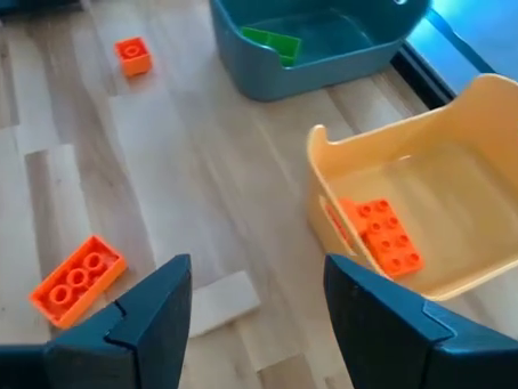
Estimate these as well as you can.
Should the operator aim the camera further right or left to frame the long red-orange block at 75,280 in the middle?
left
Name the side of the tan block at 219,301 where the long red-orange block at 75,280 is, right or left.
left
